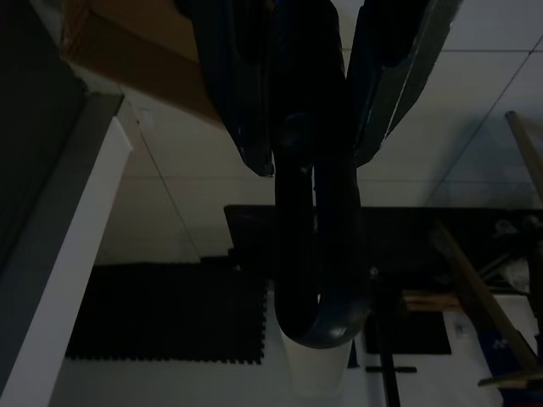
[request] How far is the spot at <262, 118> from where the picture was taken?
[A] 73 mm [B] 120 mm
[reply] A
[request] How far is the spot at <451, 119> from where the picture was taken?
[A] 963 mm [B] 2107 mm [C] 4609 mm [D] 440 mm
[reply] A
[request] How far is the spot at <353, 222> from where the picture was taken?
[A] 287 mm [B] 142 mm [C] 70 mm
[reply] C
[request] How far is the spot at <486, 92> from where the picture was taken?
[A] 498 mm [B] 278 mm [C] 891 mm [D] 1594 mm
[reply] C
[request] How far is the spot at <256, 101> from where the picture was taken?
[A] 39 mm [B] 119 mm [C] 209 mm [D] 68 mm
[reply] D
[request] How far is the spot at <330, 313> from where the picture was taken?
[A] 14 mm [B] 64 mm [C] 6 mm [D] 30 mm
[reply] B
